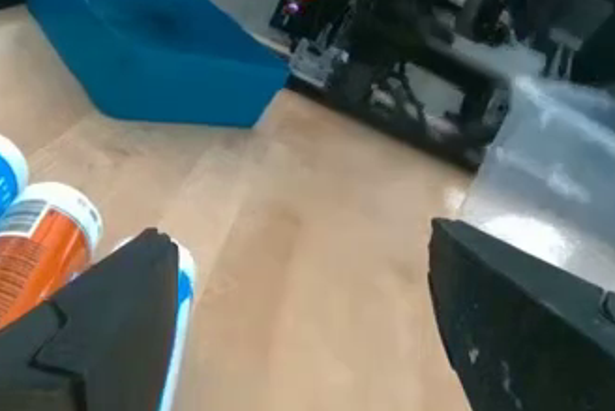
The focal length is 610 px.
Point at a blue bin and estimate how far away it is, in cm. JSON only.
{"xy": [165, 60], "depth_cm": 47.3}
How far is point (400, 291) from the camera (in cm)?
43.8
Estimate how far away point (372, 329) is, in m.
0.39
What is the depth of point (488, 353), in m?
0.08
